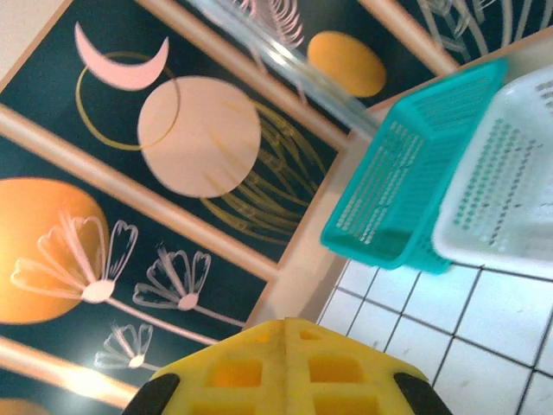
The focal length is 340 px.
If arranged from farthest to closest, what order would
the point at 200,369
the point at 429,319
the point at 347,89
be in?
the point at 347,89
the point at 429,319
the point at 200,369

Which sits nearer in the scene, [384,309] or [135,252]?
[384,309]

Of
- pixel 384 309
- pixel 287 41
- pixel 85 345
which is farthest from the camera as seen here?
pixel 287 41

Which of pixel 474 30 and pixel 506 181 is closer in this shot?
pixel 506 181

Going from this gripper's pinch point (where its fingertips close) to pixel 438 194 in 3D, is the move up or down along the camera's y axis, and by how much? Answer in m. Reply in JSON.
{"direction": "up", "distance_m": 0.056}

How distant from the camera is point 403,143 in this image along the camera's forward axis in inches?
27.70

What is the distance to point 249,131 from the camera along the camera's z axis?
2.448ft

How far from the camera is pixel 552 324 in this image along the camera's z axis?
362mm

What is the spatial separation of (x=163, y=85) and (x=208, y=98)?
3.61 inches

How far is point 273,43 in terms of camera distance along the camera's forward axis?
73.2 centimetres

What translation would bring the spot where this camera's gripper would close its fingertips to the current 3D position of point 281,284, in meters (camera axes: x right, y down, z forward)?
(0.009, 0.133, 0.683)

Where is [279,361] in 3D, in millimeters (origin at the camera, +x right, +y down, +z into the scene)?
(1, 30, 67)

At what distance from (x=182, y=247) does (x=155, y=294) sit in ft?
0.348

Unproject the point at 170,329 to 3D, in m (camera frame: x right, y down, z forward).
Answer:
(-0.215, 0.242, 0.693)

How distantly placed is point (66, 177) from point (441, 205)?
63.1 cm

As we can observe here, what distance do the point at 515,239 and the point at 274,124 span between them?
1.672 feet

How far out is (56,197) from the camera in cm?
61.8

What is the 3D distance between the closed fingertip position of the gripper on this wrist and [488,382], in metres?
0.409

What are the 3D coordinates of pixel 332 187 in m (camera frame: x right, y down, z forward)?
(0.134, -0.057, 0.819)

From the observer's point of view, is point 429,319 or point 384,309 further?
point 384,309

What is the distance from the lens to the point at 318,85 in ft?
2.541

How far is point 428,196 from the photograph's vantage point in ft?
2.058

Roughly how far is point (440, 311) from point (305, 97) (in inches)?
21.10

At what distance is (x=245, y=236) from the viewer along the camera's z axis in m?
0.747

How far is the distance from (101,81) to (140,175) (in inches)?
7.39

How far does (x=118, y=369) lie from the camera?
660mm

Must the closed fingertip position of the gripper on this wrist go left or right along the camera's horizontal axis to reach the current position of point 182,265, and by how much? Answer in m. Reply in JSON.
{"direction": "left", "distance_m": 0.194}
